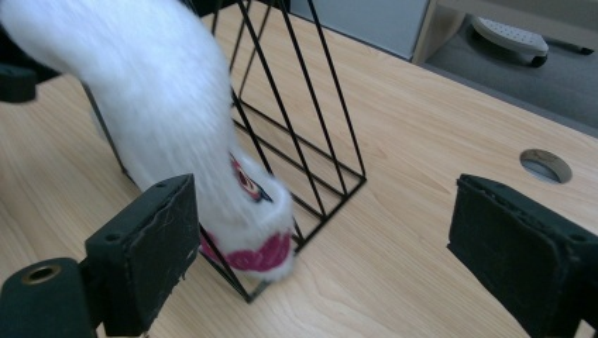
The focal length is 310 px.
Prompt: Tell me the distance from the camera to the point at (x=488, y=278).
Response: 8.0 centimeters

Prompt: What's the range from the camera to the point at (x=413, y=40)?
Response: 137.0 centimeters

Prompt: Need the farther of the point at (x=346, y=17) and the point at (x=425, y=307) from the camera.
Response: The point at (x=346, y=17)

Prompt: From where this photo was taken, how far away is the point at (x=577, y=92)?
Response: 138.2 centimeters

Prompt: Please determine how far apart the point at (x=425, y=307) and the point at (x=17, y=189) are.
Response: 38.6 centimeters

